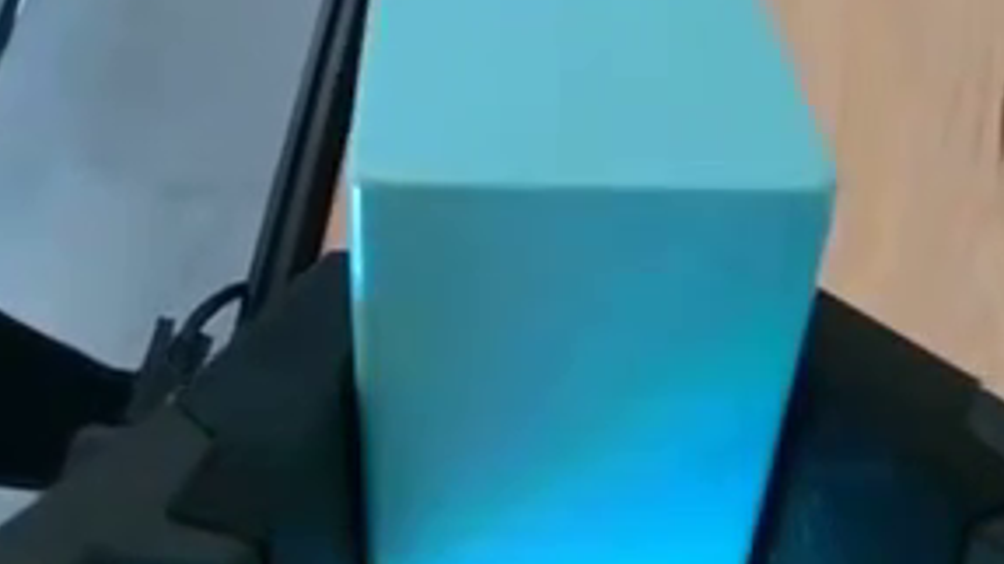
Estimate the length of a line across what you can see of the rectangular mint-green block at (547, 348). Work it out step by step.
Real size ~ 2.8 cm
Edge pixels: (358, 348), (799, 348)
Size in pixels = 799 - 358 = 441 px
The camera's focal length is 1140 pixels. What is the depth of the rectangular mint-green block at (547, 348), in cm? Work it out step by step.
Depth = focal length * real size / size in pixels = 1140 * 2.8 / 441 = 7.2 cm
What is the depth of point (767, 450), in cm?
8.2
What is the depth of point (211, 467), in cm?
6.6
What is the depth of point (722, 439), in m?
0.08
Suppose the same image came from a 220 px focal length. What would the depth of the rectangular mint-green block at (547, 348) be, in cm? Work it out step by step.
Depth = focal length * real size / size in pixels = 220 * 2.8 / 441 = 1.4 cm
